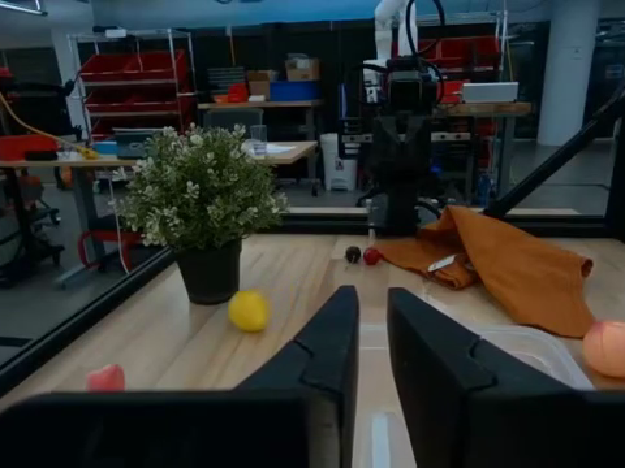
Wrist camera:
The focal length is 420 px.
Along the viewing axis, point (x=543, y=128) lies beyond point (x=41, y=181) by 2.11 m.
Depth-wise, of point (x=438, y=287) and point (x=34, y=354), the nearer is point (x=34, y=354).
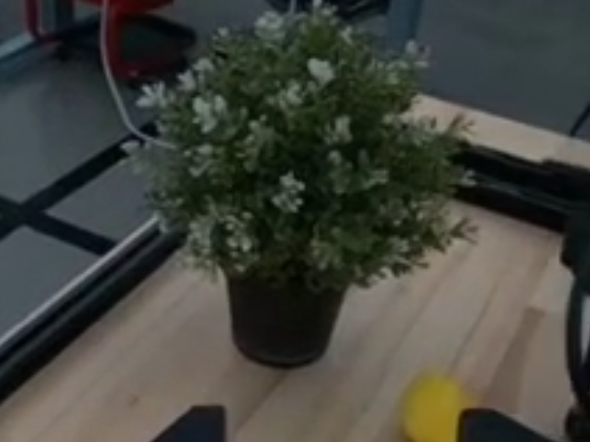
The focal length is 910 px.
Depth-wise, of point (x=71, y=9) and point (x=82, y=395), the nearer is point (x=82, y=395).
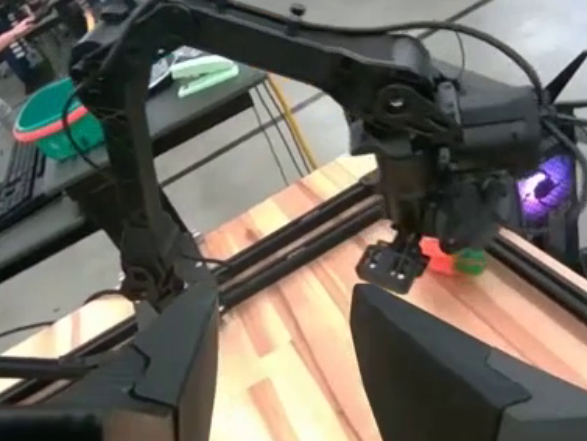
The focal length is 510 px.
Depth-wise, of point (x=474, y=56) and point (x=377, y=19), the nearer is point (x=474, y=56).
